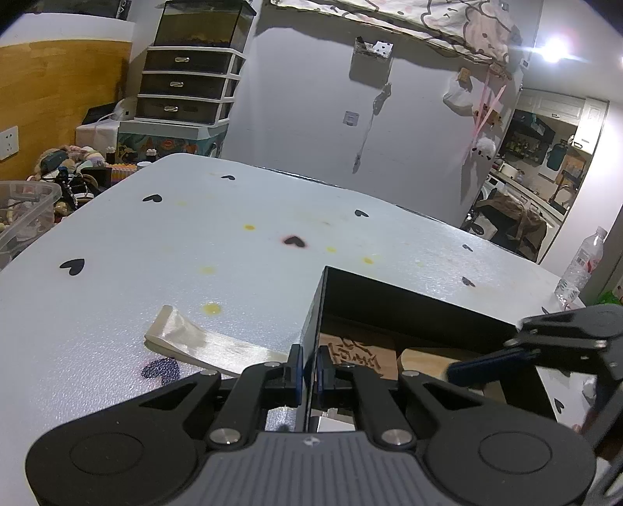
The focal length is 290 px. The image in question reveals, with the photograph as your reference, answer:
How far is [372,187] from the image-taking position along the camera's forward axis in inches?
45.38

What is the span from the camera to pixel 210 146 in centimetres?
89.7

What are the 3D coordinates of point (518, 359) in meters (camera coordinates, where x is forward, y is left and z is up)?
(0.130, -0.118, -0.043)

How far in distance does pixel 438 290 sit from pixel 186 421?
379 mm

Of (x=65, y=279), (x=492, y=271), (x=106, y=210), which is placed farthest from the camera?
(x=492, y=271)

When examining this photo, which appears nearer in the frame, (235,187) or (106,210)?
(106,210)

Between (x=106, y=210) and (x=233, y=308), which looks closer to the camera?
(x=233, y=308)

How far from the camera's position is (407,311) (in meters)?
0.229

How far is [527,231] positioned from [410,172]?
0.653 m

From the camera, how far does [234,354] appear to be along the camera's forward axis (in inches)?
8.19

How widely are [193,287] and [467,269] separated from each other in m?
0.440

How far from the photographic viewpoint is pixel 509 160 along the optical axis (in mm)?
2616

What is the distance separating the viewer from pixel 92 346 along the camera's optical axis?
0.168 m

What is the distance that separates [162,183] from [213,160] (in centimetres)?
16.8

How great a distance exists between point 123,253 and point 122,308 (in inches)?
3.21

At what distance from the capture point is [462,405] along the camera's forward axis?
72mm

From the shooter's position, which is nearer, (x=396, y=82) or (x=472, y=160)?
(x=396, y=82)

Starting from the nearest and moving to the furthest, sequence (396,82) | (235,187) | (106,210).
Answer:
(106,210), (235,187), (396,82)

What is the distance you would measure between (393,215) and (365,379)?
1.682ft

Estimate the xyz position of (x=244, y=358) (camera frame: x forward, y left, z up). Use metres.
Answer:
(0.208, 0.049, -0.056)

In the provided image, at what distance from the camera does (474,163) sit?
1.044m

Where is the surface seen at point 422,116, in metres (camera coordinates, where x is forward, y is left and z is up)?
(0.957, -0.444, 0.666)

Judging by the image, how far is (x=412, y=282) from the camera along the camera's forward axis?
370mm
